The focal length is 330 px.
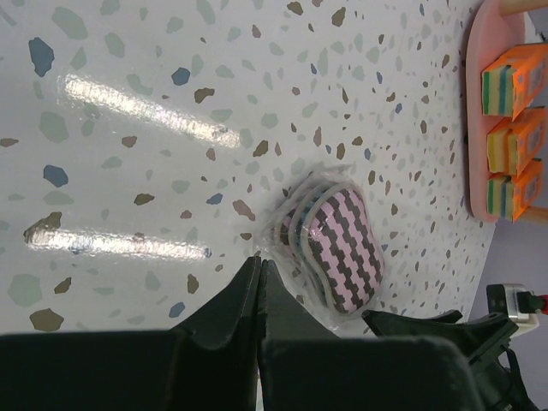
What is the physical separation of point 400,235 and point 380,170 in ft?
0.39

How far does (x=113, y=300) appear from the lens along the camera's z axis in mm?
259

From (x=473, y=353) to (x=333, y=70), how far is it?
12.20 inches

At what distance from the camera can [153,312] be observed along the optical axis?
0.28 meters

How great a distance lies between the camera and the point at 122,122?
0.779 ft

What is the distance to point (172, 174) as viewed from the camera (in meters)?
0.27

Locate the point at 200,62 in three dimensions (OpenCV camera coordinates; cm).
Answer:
(-6.2, -11.5, 26.3)

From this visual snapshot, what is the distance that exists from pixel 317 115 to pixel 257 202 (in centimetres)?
11.3

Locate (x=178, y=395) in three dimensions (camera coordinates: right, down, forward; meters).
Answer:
(-0.011, 0.020, 0.035)

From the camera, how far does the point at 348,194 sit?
317 millimetres

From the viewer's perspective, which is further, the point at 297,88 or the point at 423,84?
the point at 423,84

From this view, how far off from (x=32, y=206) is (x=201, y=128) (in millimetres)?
131

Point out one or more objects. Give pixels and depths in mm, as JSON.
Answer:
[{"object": "pack", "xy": [342, 248], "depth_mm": 322}]

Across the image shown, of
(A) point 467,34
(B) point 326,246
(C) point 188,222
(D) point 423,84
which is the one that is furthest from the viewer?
(A) point 467,34

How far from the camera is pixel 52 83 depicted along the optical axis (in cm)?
20.8

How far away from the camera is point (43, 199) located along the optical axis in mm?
217

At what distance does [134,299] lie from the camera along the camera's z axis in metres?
0.27

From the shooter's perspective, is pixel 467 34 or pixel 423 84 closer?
pixel 423 84
